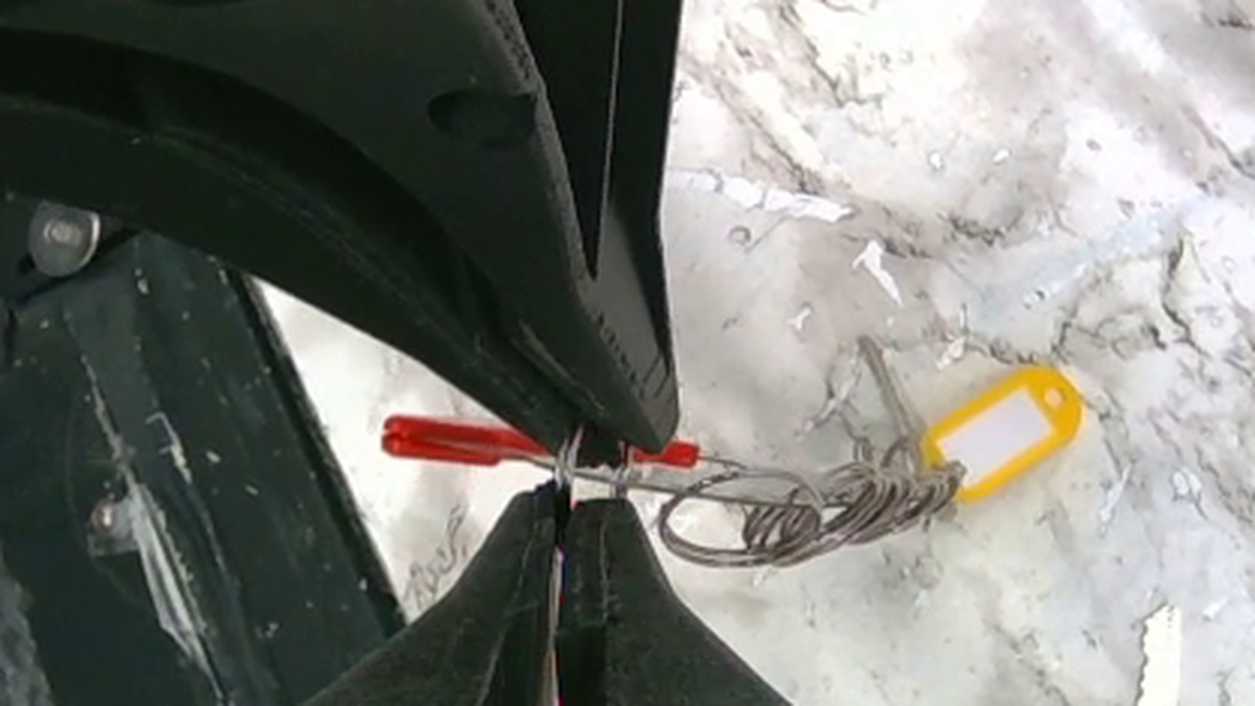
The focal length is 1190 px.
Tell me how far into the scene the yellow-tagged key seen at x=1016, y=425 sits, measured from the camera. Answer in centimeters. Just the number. 31.3
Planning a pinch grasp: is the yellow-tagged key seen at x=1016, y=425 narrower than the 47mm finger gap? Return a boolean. true
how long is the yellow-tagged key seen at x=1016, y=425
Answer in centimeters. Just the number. 3.4
